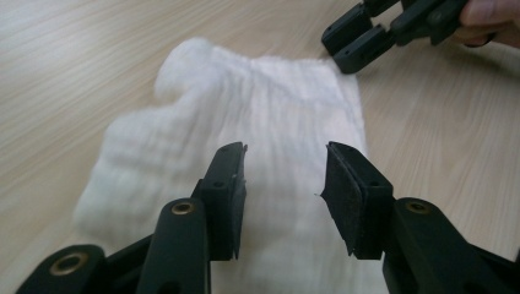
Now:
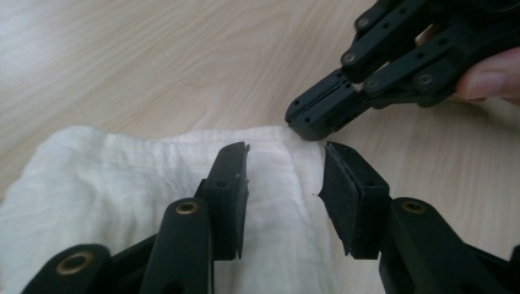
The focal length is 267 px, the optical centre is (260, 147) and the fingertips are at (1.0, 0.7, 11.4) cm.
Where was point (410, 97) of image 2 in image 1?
[425, 31]
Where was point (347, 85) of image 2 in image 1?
[367, 16]
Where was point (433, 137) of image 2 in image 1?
[446, 80]
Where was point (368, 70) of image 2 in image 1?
[384, 6]
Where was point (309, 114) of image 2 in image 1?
[348, 48]
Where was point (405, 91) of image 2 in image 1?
[421, 26]
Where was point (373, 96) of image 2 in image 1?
[397, 33]
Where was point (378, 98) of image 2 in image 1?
[401, 35]
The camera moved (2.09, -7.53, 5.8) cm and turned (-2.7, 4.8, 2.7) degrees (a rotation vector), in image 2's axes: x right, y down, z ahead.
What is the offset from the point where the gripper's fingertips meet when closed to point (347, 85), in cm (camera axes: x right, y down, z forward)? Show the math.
In image 1: (367, 16)
Lens distortion: small
Without the rotation = (367, 16) rotated by (2.7, -4.8, -2.7) degrees = (338, 0)
Shift in y = 0 - 85 = -85 px
Pixels from centre = 0 - 147 = -147 px
Depth = (focal length * move down - pixels from centre * move ahead) / shift = (267 * (-7.53) - (-147) * 5.8) / (-85) = (-2010.51 - (-852.6)) / (-85) = -1157.91 / (-85) = 13.6 cm
Right of the camera = (x - centre x) * depth / focal length = (347 - 260) * 13.6 / 267 = 4.4 cm
Down from the camera = (y - centre y) * depth / focal length = (85 - 147) * 13.6 / 267 = -3.2 cm
Offset = (right, down, depth) - fingertips = (4.4, -3.2, 13.6) - (1.0, 0.7, 11.4) = (3.4, -3.9, 2.2) cm
Is that point where the fingertips would close? no
